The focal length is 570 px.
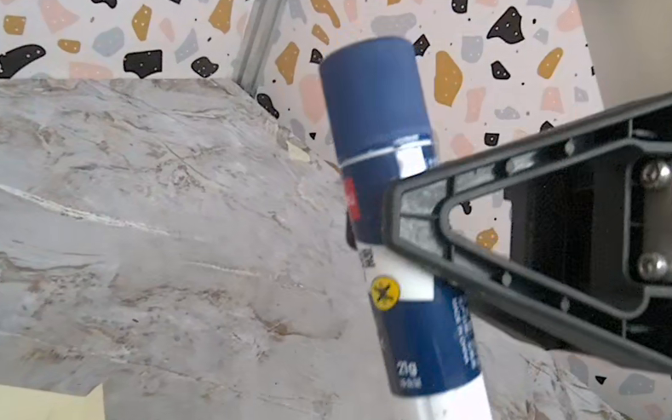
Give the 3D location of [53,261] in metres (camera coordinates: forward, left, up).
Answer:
(0.440, 0.207, -0.038)

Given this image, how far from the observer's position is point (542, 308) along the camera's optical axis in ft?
0.44

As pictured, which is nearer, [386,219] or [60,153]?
[386,219]

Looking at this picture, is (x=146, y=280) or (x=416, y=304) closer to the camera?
(x=416, y=304)

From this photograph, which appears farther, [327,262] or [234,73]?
[234,73]

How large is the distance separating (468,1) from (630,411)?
50.1 centimetres

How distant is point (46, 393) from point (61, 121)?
1.018 ft

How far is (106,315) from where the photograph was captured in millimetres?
418

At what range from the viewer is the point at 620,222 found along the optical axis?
14.2 cm

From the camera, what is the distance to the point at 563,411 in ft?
1.80

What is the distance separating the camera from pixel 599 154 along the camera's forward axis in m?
0.15

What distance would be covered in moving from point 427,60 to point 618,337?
639 millimetres

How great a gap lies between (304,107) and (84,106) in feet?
1.04

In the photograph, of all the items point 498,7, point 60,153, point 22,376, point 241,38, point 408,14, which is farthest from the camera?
point 241,38

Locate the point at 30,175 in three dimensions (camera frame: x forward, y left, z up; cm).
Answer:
(50.7, 25.3, 2.4)

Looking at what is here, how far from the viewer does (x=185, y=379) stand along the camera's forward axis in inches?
15.80

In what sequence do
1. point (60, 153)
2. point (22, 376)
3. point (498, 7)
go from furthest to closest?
point (498, 7) → point (60, 153) → point (22, 376)

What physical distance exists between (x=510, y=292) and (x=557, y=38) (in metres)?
0.59

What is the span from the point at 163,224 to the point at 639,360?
451mm

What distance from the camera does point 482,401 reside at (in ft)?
0.46

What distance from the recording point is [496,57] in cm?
68.9

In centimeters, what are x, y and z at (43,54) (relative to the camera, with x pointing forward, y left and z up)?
(65.7, 31.0, 15.1)

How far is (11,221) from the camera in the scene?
457 mm
